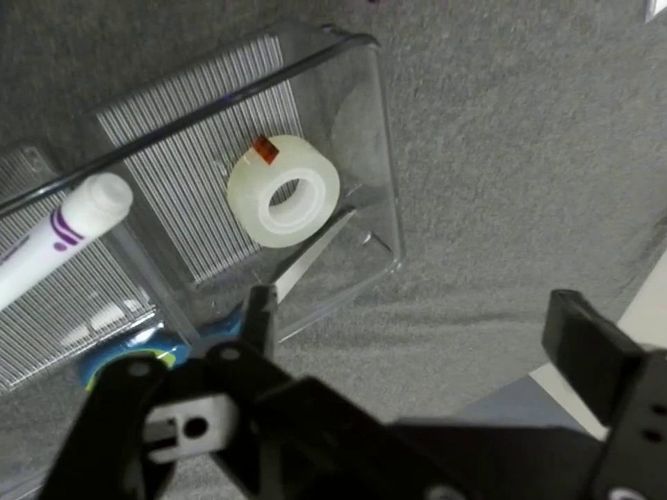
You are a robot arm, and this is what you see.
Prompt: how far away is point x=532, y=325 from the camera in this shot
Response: It's roughly 584mm from the lens.

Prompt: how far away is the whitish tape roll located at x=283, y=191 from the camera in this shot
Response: It's roughly 268mm from the lens.

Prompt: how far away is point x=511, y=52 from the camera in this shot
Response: It's roughly 304mm from the lens.

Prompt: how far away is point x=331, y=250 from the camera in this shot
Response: It's roughly 317mm from the lens.

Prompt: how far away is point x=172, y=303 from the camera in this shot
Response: It's roughly 279mm from the lens.

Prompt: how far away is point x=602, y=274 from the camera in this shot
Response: It's roughly 601mm from the lens.

